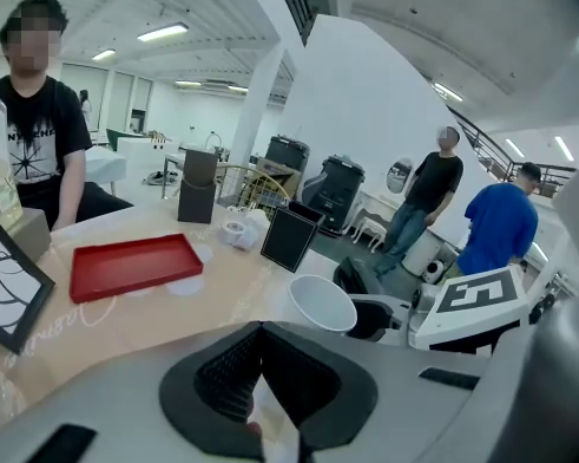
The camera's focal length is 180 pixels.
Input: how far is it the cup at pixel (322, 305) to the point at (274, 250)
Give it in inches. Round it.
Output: Approximately 7 inches
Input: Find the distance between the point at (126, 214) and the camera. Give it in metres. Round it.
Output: Approximately 0.30 metres
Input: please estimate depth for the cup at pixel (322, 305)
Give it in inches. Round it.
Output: Approximately 8 inches
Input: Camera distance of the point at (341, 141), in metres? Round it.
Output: Approximately 2.67 metres
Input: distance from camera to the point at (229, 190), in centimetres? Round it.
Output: Approximately 242 centimetres
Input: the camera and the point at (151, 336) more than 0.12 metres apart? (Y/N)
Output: Y
